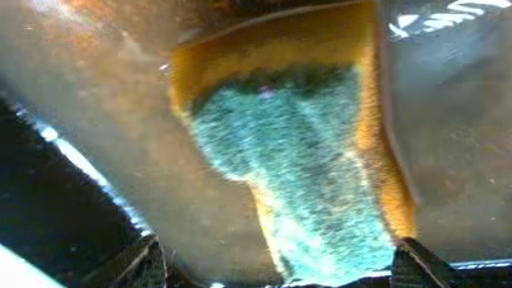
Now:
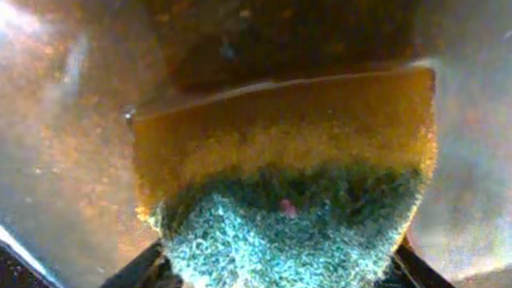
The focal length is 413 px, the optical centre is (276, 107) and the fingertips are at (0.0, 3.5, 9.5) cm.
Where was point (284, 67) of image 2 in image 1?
[270, 8]
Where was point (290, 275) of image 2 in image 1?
[276, 147]
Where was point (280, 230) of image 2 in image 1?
[263, 109]
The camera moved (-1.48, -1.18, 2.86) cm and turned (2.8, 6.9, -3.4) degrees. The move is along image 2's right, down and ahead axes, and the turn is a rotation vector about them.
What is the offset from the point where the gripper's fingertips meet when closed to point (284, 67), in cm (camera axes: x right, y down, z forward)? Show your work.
In image 1: (270, 8)
Lens distortion: small
Corrected for the turn = (270, 8) rotated by (-2.8, -6.9, 3.4) degrees = (226, 27)
Disparity in x = 226 − 284 = -58 px
Pixels from centre = 226 − 276 = -50 px
Depth = (focal length × move right − pixels from centre × move ahead) / disparity = (413 × (-1.48) − (-50) × 2.86) / (-58) = (-611.24 − (-143)) / (-58) = -468.24 / (-58) = 8.1 cm
Right of the camera = (x − centre x) × depth / focal length = (284 − 276) × 8.1 / 413 = 0.2 cm
Down from the camera = (y − centre y) × depth / focal length = (67 − 107) × 8.1 / 413 = -0.8 cm
Offset = (right, down, depth) − fingertips = (0.2, -0.8, 8.1) − (0.0, 3.5, 9.5) = (0.2, -4.3, -1.4) cm
Is that point where the fingertips would close? no
